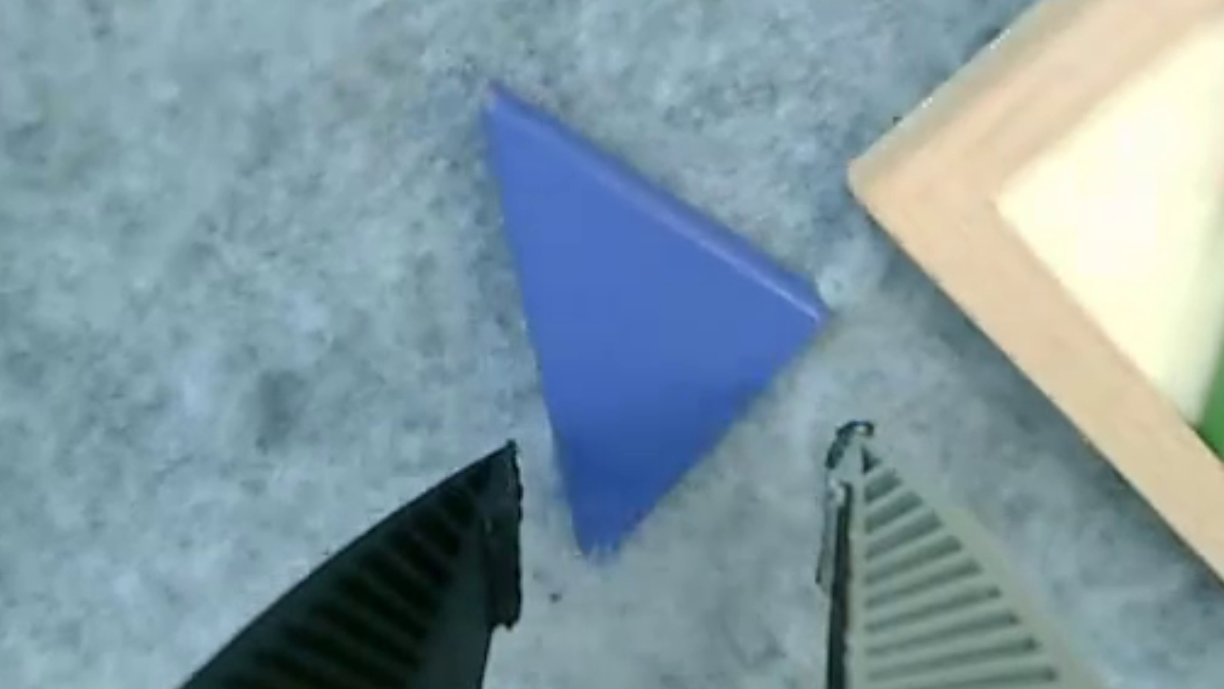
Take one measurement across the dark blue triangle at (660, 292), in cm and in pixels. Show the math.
Physical size ≈ 2.8 cm
Opposite edges: (529, 323), (778, 265)
Apparent size = √((778 − 529)² + (323 − 265)²) = 256 px
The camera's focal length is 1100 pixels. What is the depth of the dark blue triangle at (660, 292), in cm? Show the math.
Distance from the camera = focal length × physical size ÷ apparent size = 1100 × 2.8 ÷ 256 = 12.0 cm
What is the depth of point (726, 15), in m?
0.115
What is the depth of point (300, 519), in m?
0.144
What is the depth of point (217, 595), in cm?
15.0
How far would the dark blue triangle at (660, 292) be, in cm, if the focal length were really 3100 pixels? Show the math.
Distance from the camera = focal length × physical size ÷ apparent size = 3100 × 2.8 ÷ 256 = 33.9 cm
